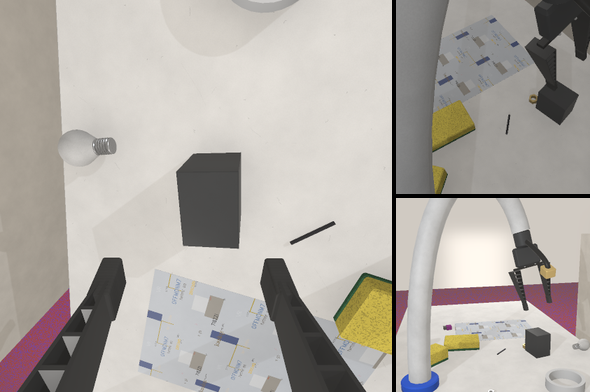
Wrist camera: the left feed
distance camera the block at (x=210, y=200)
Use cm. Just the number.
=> 20.0
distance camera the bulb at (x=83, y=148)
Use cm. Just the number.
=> 24.7
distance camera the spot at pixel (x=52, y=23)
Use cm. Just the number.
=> 61.7
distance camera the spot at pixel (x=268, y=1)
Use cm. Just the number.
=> 18.4
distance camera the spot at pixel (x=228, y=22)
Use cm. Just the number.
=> 21.4
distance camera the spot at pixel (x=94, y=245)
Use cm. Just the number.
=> 33.0
